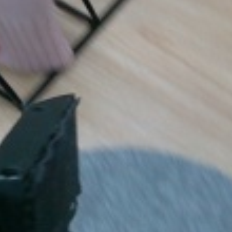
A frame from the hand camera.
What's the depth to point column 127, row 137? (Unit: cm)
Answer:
23.1 centimeters
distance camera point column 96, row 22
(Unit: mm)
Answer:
259 millimeters
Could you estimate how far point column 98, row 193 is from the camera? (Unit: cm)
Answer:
21.5 centimeters
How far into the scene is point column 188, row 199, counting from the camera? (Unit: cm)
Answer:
21.1 centimeters
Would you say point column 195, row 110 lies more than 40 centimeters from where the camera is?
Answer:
No
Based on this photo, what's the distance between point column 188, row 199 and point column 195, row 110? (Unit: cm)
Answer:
4.8 centimeters
